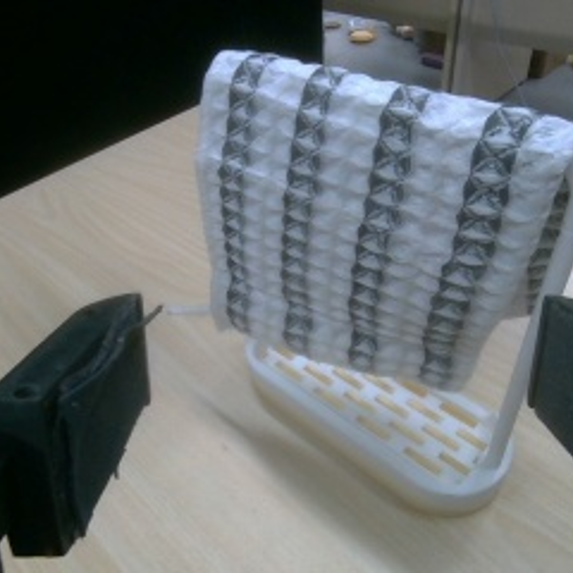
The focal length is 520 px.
From this photo, how wide is the fabric at (380, 185)?
0.143 m

